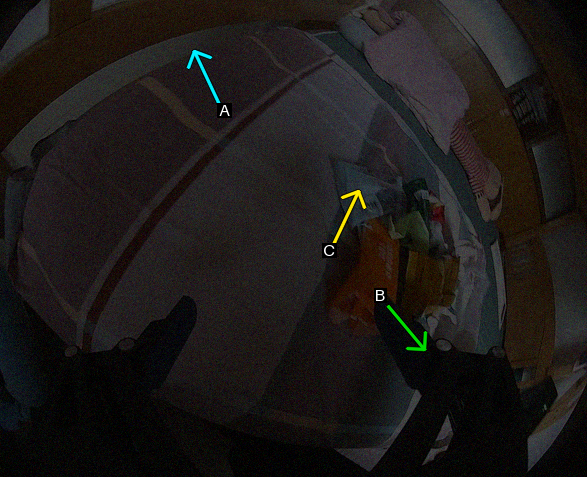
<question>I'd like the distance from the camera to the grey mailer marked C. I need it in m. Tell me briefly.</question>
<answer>0.266 m.</answer>
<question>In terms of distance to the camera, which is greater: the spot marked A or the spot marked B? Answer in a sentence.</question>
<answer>The farther one is the spot marked A.</answer>
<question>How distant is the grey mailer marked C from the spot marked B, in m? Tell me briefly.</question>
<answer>roughly 0.226 m</answer>
